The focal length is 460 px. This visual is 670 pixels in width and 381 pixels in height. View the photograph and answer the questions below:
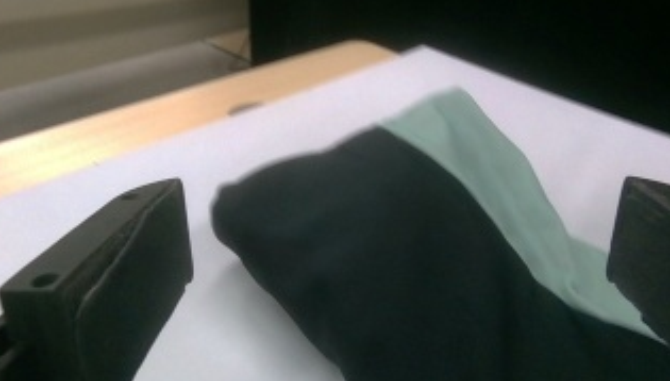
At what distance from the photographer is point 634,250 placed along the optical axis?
0.278 ft

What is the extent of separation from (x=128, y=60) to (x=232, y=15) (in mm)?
443

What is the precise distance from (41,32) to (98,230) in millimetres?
1461

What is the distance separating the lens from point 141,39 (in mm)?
1482

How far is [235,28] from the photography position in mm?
1761

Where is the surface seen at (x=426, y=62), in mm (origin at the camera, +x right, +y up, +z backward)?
(106, 148, -523)

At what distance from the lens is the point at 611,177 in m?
0.359

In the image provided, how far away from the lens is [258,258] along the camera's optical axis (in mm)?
209

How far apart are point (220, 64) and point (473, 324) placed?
6.430ft

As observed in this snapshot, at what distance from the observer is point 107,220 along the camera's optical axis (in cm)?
7.8

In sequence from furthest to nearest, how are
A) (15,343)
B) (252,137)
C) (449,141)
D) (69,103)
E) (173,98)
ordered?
(69,103) > (173,98) > (252,137) > (449,141) > (15,343)

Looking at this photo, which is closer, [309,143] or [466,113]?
[466,113]

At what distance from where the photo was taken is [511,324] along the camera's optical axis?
18.2cm

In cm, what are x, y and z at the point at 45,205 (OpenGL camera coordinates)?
(-17.3, -0.9, -28.1)

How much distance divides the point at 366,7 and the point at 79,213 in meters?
1.295

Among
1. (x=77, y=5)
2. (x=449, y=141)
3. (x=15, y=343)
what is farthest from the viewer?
(x=77, y=5)

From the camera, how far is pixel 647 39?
2.423ft

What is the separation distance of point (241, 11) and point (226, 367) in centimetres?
174.8

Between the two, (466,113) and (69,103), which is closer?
(466,113)

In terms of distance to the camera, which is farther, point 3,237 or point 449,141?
point 3,237

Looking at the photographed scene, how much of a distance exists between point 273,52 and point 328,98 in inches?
41.64

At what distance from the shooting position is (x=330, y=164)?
22.7 centimetres

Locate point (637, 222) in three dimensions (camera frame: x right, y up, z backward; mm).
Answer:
(56, -6, -84)
